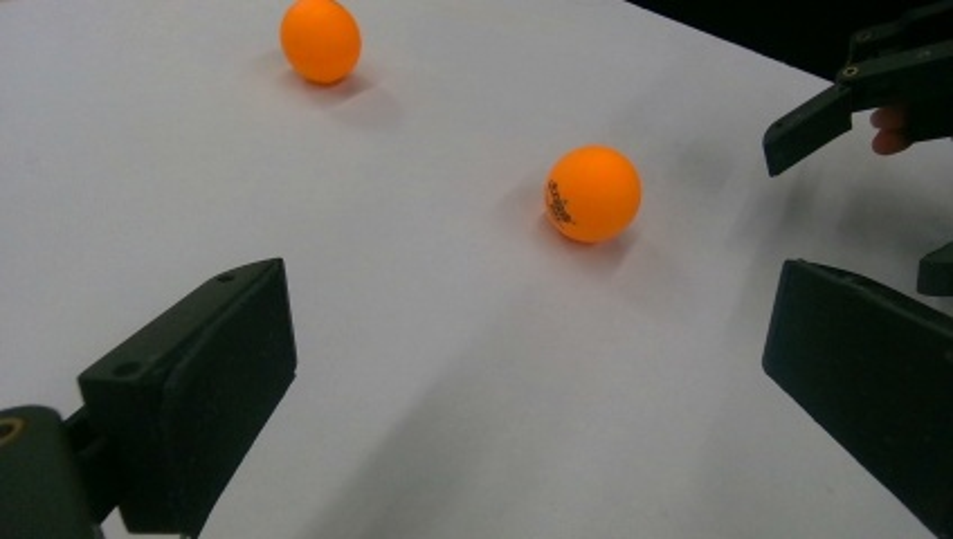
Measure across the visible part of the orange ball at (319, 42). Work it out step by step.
True size ≈ 3.8 cm
Endpoints: (282, 42), (360, 42)
Size in the image = 360 − 282 = 78 px
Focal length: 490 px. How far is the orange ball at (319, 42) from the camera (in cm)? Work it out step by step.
Distance = focal length × true size / size in the image = 490 × 3.8 / 78 = 23.9 cm
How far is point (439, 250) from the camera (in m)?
0.20
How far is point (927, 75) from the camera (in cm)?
19.1
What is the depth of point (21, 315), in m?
0.15
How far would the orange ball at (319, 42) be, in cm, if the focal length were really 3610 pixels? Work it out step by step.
Distance = focal length × true size / size in the image = 3610 × 3.8 / 78 = 175.9 cm
